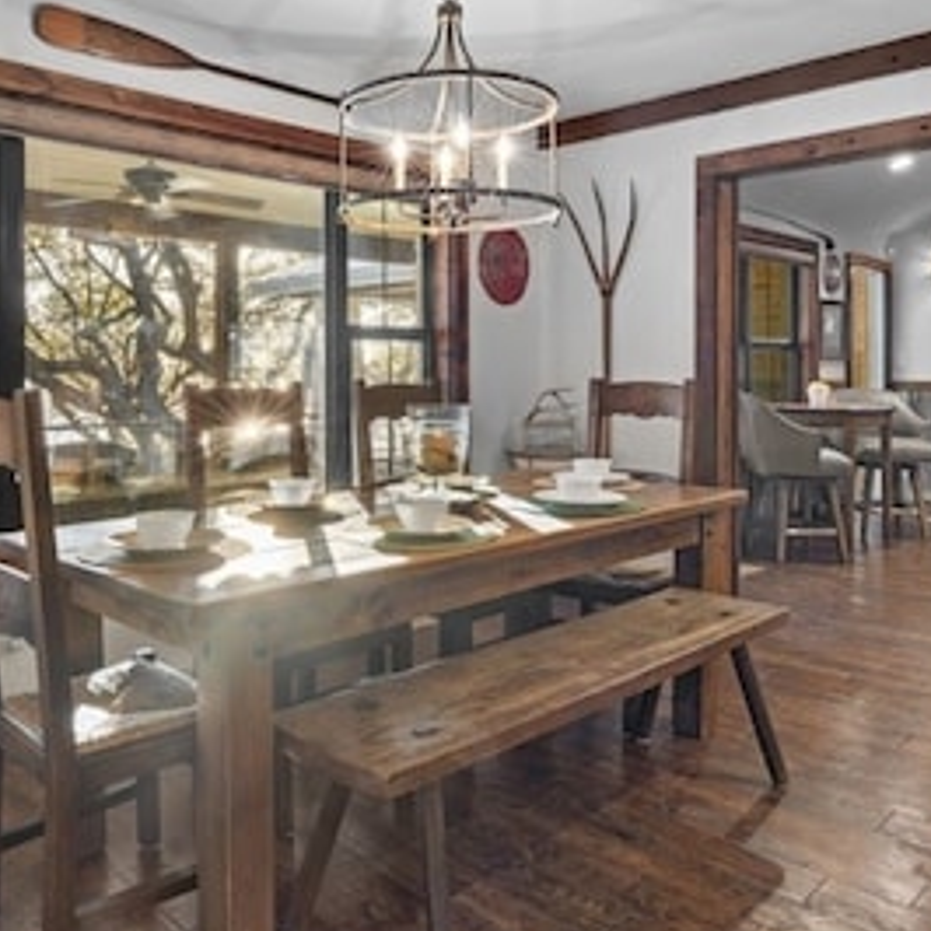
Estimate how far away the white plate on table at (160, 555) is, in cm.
196.3
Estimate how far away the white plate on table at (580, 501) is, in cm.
257.7
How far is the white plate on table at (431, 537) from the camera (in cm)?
213.5
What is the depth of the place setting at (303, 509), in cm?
252.1
